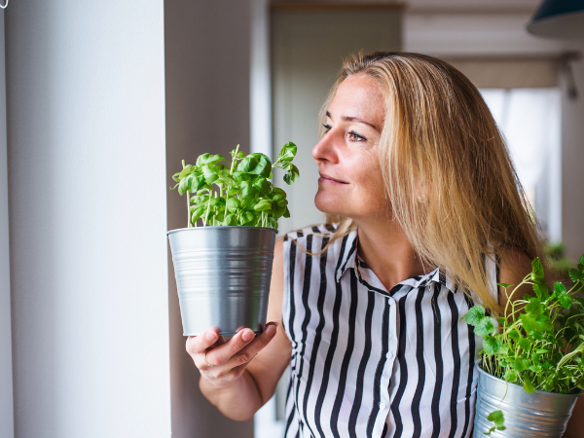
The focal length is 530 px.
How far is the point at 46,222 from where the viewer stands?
30.9 inches

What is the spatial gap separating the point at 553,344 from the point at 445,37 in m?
4.15

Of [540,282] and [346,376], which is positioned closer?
[540,282]

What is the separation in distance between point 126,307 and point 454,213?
23.5 inches

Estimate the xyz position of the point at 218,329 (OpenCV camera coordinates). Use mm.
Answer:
(-88, 133, 634)

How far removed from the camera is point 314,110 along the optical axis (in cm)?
273

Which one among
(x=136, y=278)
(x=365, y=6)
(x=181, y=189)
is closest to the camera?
(x=181, y=189)

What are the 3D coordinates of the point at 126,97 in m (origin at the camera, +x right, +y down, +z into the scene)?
(-0.24, -0.18, 0.77)

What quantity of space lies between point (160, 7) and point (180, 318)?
479mm

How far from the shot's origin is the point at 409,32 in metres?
4.44

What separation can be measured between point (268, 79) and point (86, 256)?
6.74 ft

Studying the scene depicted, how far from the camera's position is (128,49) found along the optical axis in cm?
77

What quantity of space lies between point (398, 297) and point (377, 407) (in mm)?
208

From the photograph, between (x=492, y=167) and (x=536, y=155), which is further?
(x=536, y=155)

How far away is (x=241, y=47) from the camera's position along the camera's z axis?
1497 millimetres

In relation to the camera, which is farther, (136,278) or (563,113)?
(563,113)

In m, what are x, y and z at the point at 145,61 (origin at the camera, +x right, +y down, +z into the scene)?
(-0.21, -0.23, 0.76)

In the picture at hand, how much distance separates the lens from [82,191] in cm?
78

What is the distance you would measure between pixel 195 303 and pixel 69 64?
412mm

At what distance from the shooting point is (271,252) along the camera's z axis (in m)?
0.68

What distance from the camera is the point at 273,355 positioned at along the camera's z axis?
1097 mm

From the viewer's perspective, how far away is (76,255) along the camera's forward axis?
0.78m

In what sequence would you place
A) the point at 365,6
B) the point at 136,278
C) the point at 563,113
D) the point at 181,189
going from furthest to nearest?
the point at 563,113
the point at 365,6
the point at 136,278
the point at 181,189
